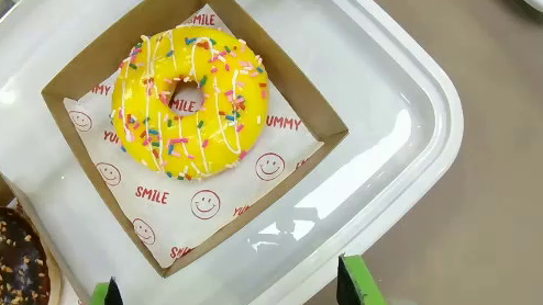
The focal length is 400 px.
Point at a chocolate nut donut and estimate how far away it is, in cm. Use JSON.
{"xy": [8, 277], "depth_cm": 21.5}
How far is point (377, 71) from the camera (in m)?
0.232
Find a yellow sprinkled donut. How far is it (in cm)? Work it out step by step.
Pixel: (188, 147)
Edge pixels: (112, 103), (267, 103)
Size in the image = 267 − 112 = 155 px
Physical size ≈ 9.0 cm
Depth = focal length × physical size / size in the image = 400 × 9.0 / 155 = 23.2 cm
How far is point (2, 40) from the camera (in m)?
0.283
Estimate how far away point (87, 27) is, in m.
0.277
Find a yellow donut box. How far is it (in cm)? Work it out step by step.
Pixel: (174, 2)
Edge pixels: (96, 189), (277, 46)
Size in the image = √((277 − 96)² + (189 − 46)²) = 231 px
Physical size ≈ 13.7 cm
Depth = focal length × physical size / size in the image = 400 × 13.7 / 231 = 23.7 cm
